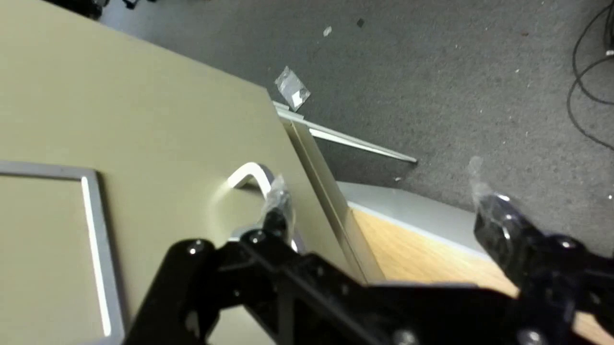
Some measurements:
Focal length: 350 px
Find the distance between point column 133, row 19 and the camera. Measure in mm. No need to be exact.
3125
Can you tell how much farther the camera is from point column 587, row 188 than from point column 330, row 318? Measure in mm. No need to be exact.
978
How far does point column 158, row 186 lie from the point of view of this shot? Measure in mm. No need to be exact.
269
Judging from the image, how far is point column 587, row 188 from point column 576, row 254? Measure in mm. No need to be exact.
1208
Checking: how far is point column 557, row 103 from my camera right now? Measure in mm. No need to be exact.
1129
In this image, is point column 547, row 110 over 500 mm away from the camera? (Y/N)
Y
How far back from the lens is point column 576, row 254? Measure in mm. No need to be exact.
109
Report the point-to-point distance between point column 330, row 318 and point column 557, row 103. Measure in mm. No need to be exact.
1339
